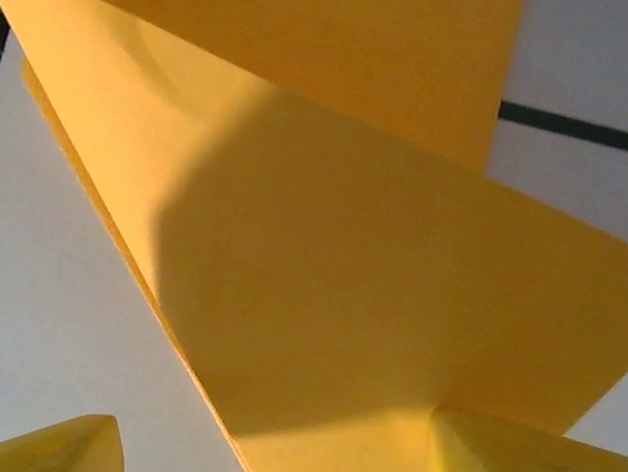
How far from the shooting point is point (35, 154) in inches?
4.81

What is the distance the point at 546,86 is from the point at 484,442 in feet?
0.256

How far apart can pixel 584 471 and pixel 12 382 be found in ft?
0.347

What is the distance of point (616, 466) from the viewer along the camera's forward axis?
7.4 cm

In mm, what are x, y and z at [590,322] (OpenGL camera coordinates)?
(46, -14, -105)

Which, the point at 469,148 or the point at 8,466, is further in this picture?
the point at 469,148

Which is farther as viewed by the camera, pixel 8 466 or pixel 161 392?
pixel 161 392

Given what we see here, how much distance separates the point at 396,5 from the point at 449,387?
0.075 metres

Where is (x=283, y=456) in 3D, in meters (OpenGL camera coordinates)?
(-0.006, -0.042, -0.116)

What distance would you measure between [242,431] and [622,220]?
0.087 metres

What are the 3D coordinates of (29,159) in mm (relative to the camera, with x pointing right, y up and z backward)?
(-60, 16, -122)

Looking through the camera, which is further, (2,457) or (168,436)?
(168,436)

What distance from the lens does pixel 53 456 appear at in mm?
75

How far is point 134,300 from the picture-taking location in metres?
0.122

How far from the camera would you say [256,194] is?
108 mm

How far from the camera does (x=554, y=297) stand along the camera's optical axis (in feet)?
0.341

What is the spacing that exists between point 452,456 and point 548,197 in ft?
0.209

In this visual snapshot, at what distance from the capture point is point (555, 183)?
12.7 cm

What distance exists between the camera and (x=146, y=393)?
12.2 cm

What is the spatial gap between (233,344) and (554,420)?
0.190ft

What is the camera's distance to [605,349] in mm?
106
